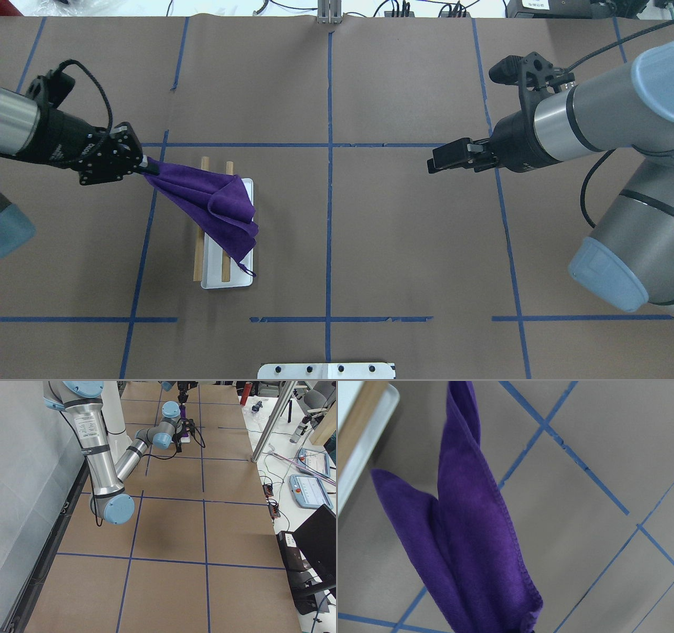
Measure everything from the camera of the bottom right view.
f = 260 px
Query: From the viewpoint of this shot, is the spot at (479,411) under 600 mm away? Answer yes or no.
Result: Yes.
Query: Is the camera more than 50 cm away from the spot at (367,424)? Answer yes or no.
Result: No.
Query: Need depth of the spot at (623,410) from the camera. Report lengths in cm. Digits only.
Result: 46.8
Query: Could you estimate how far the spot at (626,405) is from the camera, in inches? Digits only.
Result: 18.4
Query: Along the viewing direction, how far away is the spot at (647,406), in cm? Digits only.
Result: 49.8
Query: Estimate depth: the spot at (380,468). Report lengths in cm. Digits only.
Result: 29.3
